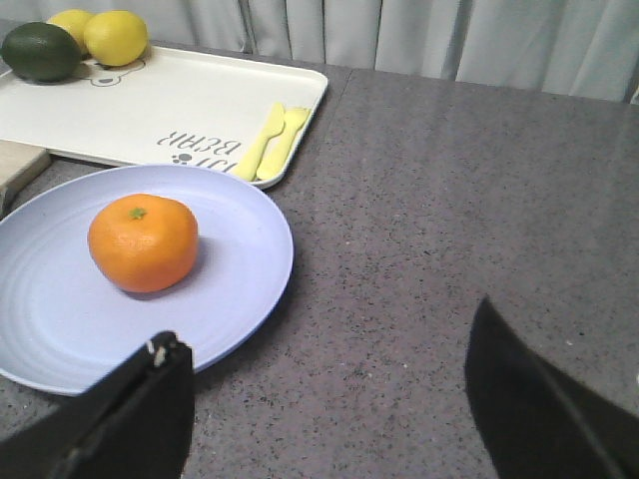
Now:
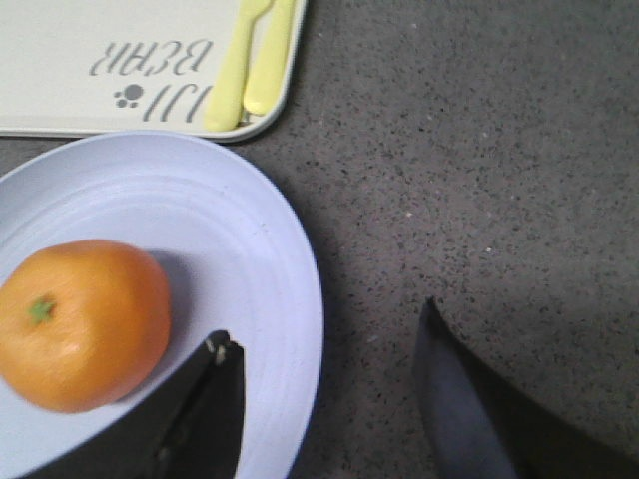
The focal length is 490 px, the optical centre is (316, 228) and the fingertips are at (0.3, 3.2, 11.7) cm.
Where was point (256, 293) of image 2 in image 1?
[247, 262]
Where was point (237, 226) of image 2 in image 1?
[241, 228]
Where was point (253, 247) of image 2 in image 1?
[250, 240]
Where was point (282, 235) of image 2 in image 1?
[273, 233]
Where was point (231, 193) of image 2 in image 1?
[242, 210]
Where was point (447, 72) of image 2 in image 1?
[380, 183]
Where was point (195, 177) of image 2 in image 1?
[220, 199]
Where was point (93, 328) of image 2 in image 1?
[165, 227]
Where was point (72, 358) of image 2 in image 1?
[148, 240]
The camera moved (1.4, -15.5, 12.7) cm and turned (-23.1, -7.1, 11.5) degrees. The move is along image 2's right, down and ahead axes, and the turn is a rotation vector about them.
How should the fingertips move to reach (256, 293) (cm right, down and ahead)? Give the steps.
Match in image 1: (247, 262)
Lens distortion: small
Corrected for the turn = (247, 262) rotated by (23.1, 7.1, -11.5) degrees = (295, 68)
Disparity in y = 68 - 293 = -225 px
Pixels from centre = 68 - 228 = -160 px
Depth = (focal length × move down - pixels from centre × move ahead) / disparity = (490 × (-15.5) - (-160) × 12.7) / (-225) = (-7595 - (-2032)) / (-225) = -5563 / (-225) = 24.7 cm
Right of the camera = (x - centre x) × depth / focal length = (256 - 316) × 24.7 / 490 = -3.0 cm
Down from the camera = (y - centre y) × depth / focal length = (293 - 228) × 24.7 / 490 = 3.3 cm
Offset = (right, down, depth) - fingertips = (-3.0, 3.3, 24.7) - (0.3, 3.2, 11.7) = (-3.3, 0.1, 13.0) cm
Between the fingers? no
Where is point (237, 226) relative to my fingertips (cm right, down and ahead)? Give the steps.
Match in image 1: (241, 228)
Lens distortion: small
Corrected for the turn = (241, 228) rotated by (23.1, 7.1, -11.5) degrees = (280, 32)
Disparity in y = 32 - 226 = -194 px
Pixels from centre = 32 - 228 = -196 px
Depth = (focal length × move down - pixels from centre × move ahead) / disparity = (490 × (-15.5) - (-196) × 12.7) / (-194) = (-7595 - (-2489.2)) / (-194) = -5105.8 / (-194) = 26.3 cm
Right of the camera = (x - centre x) × depth / focal length = (237 - 316) × 26.3 / 490 = -4.2 cm
Down from the camera = (y - centre y) × depth / focal length = (226 - 228) × 26.3 / 490 = -0.1 cm
Offset = (right, down, depth) - fingertips = (-4.2, -0.1, 26.3) - (0.3, 3.2, 11.7) = (-4.5, -3.3, 14.6) cm
Between the fingers? no
